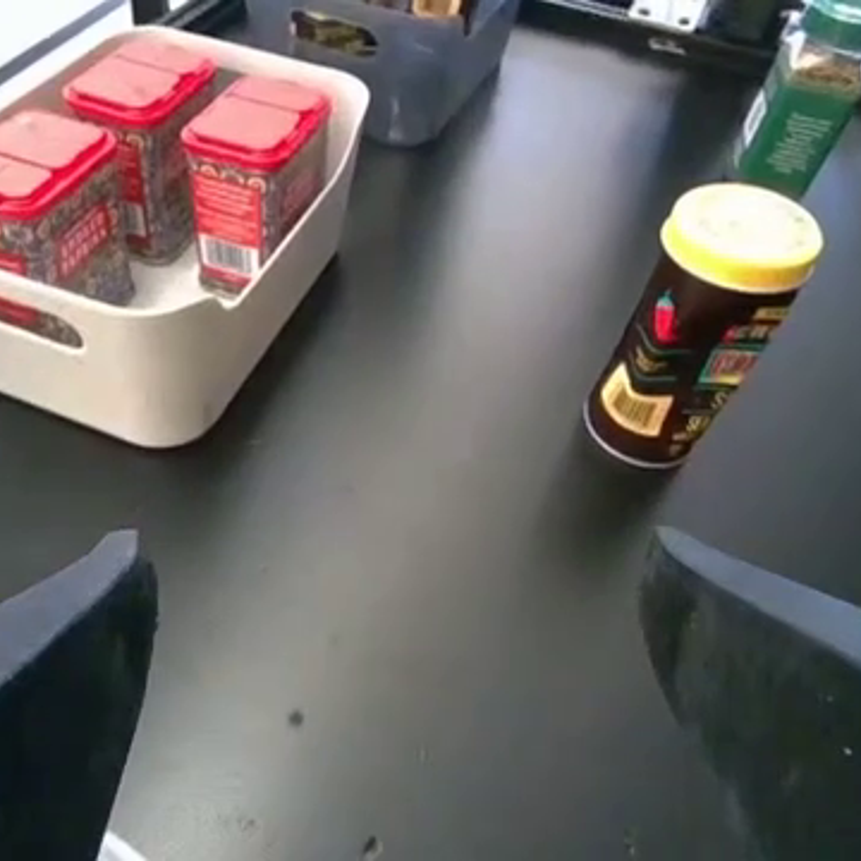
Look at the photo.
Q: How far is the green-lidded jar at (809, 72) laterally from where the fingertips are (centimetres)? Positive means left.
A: -24.6
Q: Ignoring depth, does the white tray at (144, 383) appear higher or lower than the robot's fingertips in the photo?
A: higher
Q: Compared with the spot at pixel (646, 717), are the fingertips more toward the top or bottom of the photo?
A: top
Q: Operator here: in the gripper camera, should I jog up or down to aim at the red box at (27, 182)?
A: up
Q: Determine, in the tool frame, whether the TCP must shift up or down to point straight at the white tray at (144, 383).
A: down
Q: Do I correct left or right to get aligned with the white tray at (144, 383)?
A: left
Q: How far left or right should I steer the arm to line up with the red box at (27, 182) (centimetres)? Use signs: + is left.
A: 12.3
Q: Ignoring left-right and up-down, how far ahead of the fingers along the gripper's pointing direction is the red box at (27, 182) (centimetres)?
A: 21.0
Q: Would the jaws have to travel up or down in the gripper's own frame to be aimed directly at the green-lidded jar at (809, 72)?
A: up
